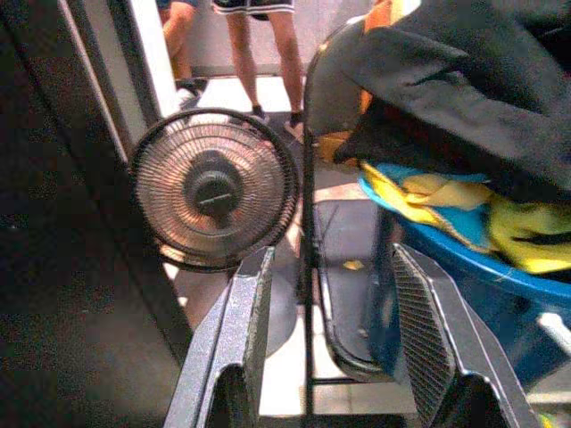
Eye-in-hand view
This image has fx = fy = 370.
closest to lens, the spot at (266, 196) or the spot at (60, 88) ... the spot at (60, 88)
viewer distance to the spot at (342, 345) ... 52.3 cm
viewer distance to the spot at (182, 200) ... 69.2 cm
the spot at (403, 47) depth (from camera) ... 25.4 cm
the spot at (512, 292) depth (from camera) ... 24.2 cm
